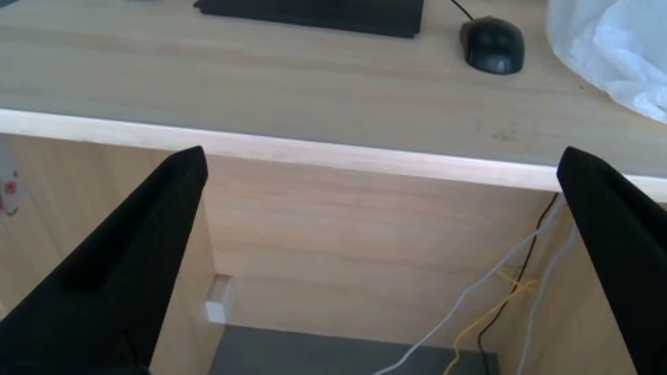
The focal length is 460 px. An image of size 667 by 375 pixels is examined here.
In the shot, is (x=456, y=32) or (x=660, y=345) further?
(x=456, y=32)

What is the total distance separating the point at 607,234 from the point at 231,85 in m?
0.285

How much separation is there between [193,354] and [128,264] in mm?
1021

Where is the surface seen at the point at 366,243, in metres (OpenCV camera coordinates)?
(0.068, 0.119, 0.965)

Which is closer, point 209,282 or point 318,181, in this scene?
point 318,181

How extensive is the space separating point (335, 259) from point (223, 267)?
271 mm

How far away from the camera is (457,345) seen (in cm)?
111.3

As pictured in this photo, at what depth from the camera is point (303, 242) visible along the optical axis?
986 mm

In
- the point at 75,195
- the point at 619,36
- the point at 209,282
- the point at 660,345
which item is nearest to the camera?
the point at 660,345

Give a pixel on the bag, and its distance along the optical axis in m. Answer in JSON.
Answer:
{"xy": [660, 17], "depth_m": 0.331}

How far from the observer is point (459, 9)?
49.5 centimetres

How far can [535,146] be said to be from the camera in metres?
0.293

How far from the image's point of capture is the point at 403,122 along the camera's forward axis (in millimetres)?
309

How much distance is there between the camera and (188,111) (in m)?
0.308

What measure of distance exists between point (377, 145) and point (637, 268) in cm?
20.3

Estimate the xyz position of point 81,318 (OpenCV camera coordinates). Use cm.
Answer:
(-4.1, 2.1, 7.5)

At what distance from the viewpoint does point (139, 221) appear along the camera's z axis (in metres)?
0.099

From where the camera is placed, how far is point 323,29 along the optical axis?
42.8 centimetres
